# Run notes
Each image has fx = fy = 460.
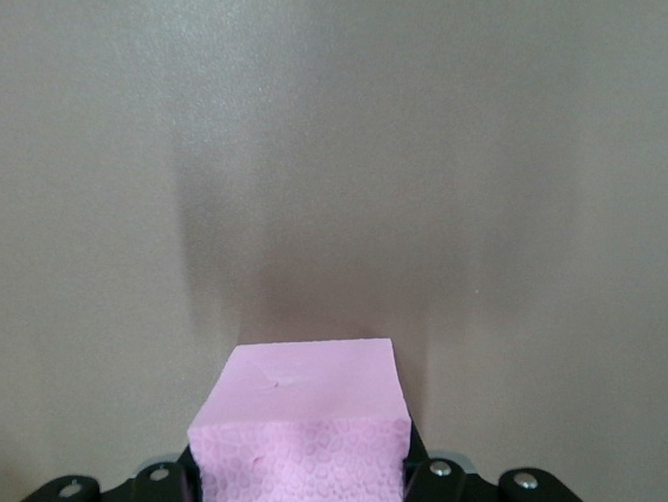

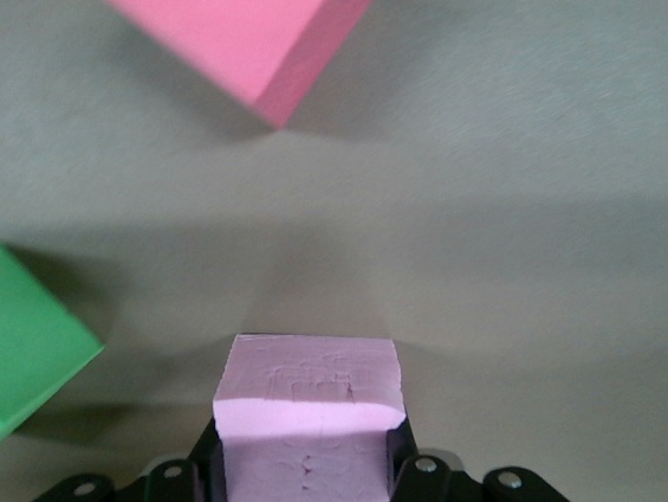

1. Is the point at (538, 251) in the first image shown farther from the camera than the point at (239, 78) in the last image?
Yep
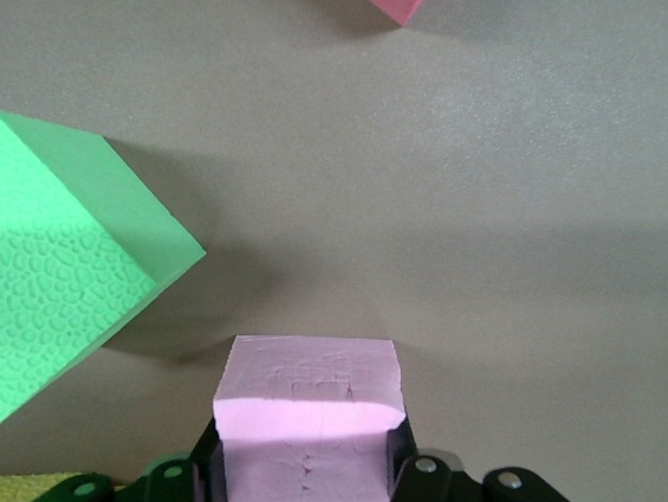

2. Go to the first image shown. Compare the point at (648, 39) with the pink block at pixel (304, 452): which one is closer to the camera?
pink block at pixel (304, 452)
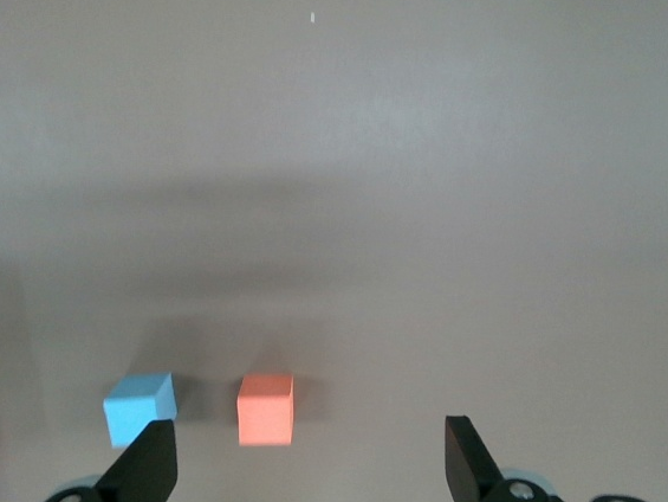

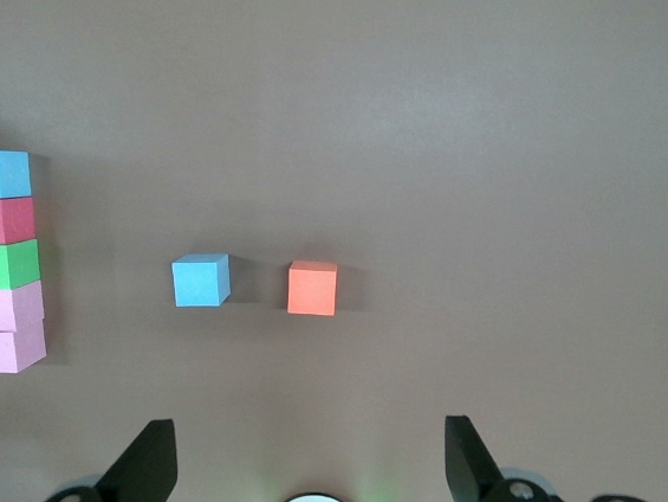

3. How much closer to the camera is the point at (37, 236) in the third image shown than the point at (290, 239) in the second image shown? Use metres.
0.065
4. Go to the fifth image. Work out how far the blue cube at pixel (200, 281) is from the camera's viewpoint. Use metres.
0.595
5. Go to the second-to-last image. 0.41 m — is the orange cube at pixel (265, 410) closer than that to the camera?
Nope
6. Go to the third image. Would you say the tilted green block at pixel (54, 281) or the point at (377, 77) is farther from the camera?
point at (377, 77)
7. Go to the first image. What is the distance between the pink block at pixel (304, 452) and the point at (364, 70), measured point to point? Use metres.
0.125
